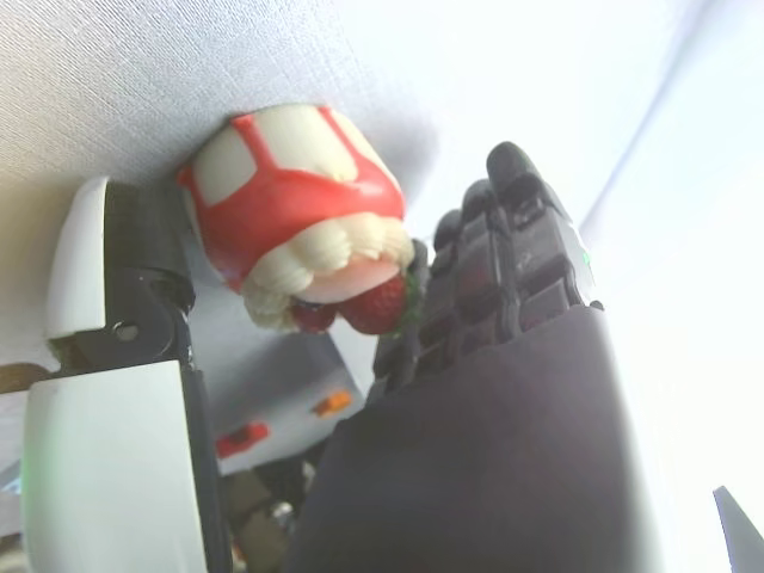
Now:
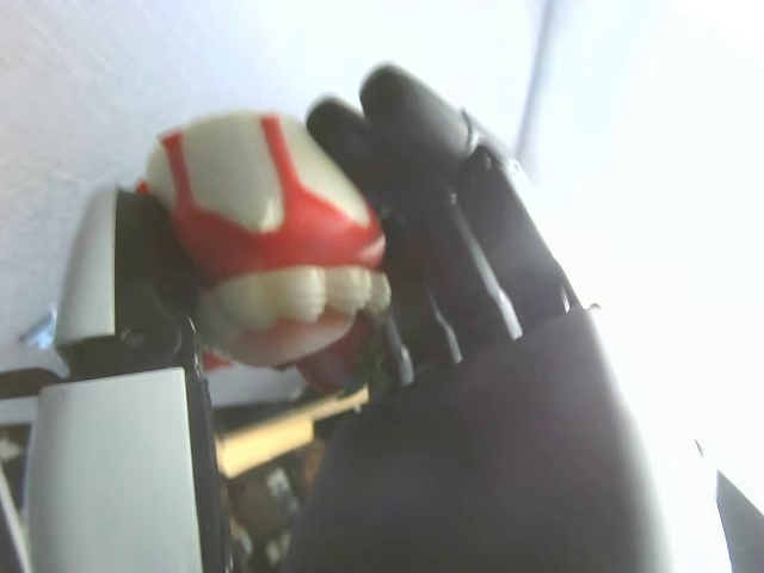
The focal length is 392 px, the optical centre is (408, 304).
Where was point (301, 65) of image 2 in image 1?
hidden
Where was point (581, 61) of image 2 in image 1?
[699, 149]
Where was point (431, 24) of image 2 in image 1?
[537, 118]
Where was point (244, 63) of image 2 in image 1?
hidden
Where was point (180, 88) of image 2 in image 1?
hidden
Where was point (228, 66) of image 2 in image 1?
hidden
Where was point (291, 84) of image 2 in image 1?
hidden
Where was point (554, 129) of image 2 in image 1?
[642, 213]
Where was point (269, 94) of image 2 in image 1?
hidden
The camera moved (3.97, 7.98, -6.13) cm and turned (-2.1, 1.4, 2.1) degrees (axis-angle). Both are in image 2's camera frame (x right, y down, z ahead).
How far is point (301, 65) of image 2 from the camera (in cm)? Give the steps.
Match in image 1: hidden, so can't triangulate
Estimated depth ≈ 22.3 cm
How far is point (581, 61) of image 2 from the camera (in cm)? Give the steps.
Match in image 1: (699, 149)
Lens distortion: small
Corrected for the turn = (699, 149) rotated by (2.1, -1.4, -2.1) degrees = (683, 125)
Shift in x = 683 - 581 = 102 px
Pixels from centre = 683 - 408 = 275 px
Depth = (focal length * move right - pixels from centre * move ahead) / shift = (392 * 3.97 - 275 * (-6.13)) / 102 = (1556.24 - (-1685.75)) / 102 = 3241.99 / 102 = 31.8 cm
